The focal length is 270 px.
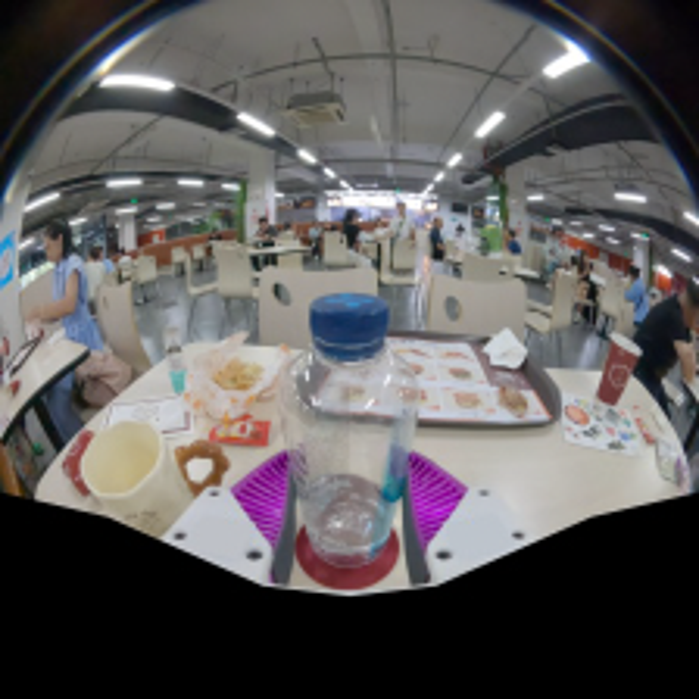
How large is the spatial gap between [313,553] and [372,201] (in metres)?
7.70

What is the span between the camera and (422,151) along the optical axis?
5.02 meters

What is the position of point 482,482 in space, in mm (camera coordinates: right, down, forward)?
(144, 148, 248)

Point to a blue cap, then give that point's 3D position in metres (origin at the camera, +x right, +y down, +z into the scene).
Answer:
[351, 322], at (0.000, -0.008, 0.086)

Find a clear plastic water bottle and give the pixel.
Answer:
(351, 438)

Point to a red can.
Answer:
[616, 376]

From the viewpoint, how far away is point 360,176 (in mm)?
6528

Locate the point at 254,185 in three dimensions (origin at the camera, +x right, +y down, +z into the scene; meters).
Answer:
(-2.458, -4.117, 5.701)

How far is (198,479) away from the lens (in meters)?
0.24

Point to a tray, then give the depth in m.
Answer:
(475, 385), 0.411 m

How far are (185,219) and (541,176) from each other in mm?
9555

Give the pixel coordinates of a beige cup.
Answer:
(120, 463)

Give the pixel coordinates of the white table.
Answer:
(578, 469)

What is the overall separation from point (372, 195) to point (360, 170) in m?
0.82

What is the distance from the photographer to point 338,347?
90mm

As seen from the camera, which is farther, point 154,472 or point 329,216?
point 329,216

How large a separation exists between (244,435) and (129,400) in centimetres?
24.7

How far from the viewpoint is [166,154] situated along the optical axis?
3.52 m

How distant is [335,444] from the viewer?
9.0 cm

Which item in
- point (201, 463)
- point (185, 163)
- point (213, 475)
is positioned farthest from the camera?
point (185, 163)

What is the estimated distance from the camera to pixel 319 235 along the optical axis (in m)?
6.08

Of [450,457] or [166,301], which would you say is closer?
[450,457]

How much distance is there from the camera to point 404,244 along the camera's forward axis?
9.826 feet
